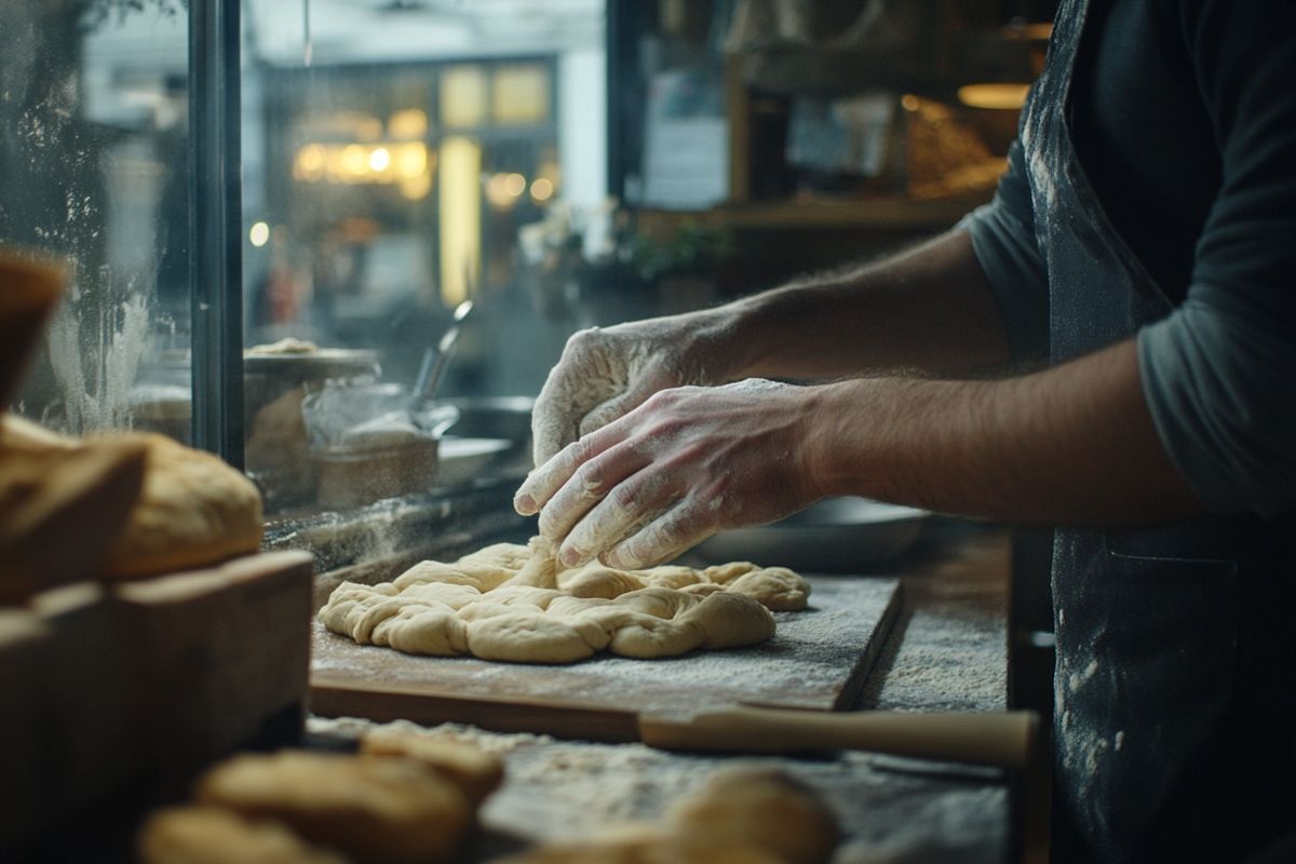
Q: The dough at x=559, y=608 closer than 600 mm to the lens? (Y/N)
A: N
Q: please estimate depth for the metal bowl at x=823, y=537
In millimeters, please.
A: about 1435 mm
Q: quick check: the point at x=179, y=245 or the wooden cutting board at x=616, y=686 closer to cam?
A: the wooden cutting board at x=616, y=686
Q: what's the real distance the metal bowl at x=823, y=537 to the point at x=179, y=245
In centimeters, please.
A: about 54.4 cm
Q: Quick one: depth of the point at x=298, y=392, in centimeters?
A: about 137.9 cm
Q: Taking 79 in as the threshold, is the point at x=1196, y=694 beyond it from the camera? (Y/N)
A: N
